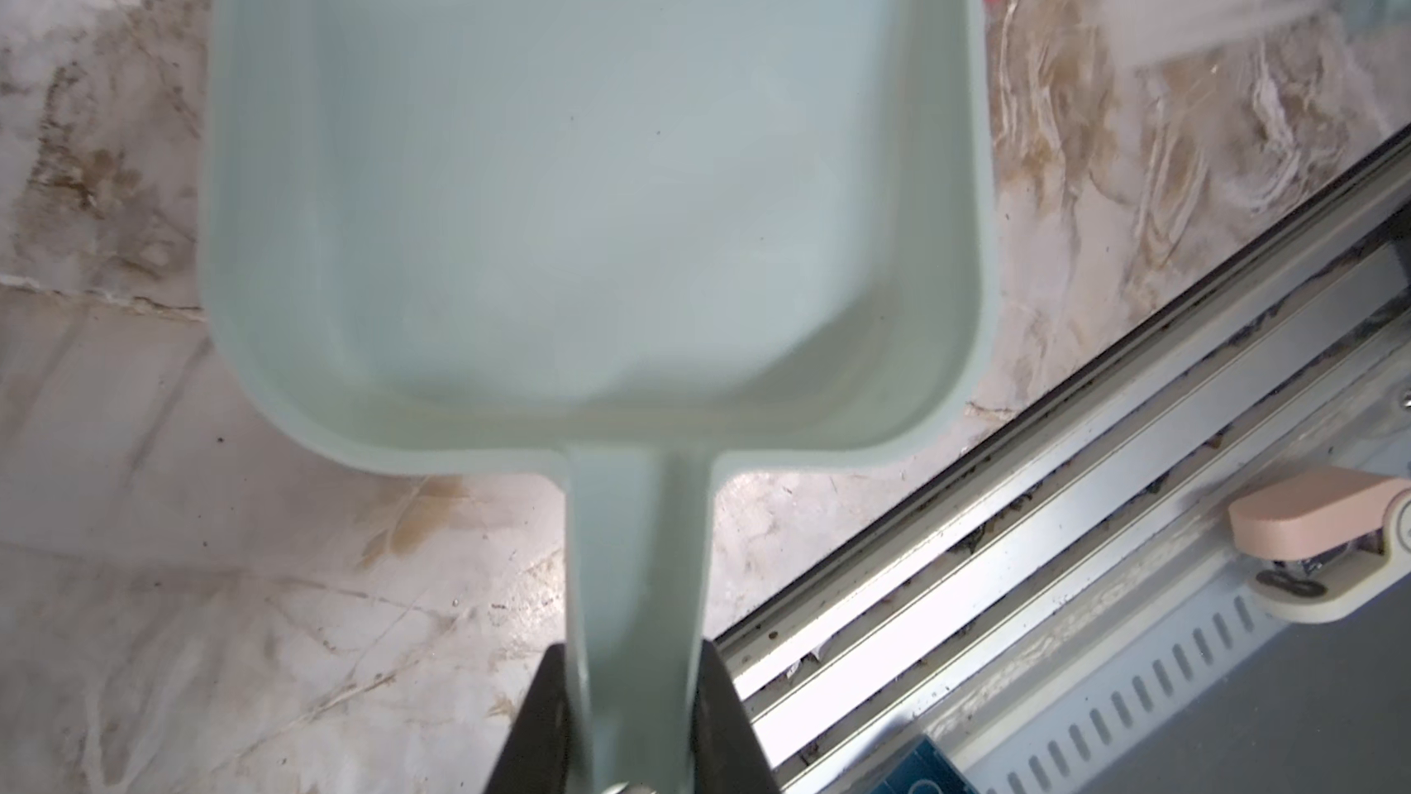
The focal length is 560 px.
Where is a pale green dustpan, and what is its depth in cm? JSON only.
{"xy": [598, 168], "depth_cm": 10.6}
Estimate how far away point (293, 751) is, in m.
0.199
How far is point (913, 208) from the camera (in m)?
0.105
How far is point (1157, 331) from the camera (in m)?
0.230
